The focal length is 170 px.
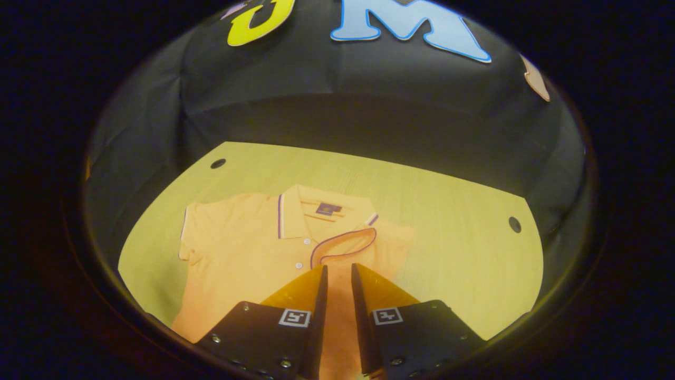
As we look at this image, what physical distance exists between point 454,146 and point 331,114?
0.322 meters

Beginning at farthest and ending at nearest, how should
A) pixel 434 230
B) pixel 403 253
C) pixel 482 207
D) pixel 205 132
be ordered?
pixel 205 132
pixel 482 207
pixel 434 230
pixel 403 253

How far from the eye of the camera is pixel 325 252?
21.0 centimetres

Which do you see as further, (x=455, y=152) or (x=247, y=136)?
(x=247, y=136)

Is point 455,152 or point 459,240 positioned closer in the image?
point 459,240

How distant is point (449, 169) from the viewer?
1.241 ft

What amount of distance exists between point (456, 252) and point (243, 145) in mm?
689

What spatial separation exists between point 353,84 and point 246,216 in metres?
0.388

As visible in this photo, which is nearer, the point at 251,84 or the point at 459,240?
the point at 459,240

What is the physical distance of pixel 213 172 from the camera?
1.292 feet

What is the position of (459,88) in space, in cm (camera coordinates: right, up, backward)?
(26.3, 25.9, -22.3)

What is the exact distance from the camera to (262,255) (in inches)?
8.32

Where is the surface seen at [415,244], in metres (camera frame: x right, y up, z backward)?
(0.124, -0.092, -0.243)

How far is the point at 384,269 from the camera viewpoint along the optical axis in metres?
0.202

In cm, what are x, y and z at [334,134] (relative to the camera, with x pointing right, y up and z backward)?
(-1.2, 18.0, -42.2)

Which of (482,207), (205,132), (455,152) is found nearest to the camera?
(482,207)

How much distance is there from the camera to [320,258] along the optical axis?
0.205 m

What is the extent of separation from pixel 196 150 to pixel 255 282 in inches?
25.07

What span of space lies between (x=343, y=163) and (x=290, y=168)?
133 mm

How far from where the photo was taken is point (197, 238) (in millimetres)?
222

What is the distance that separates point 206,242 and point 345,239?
0.243 metres

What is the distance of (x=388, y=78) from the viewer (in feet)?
0.901

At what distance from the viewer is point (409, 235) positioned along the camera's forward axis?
0.824ft
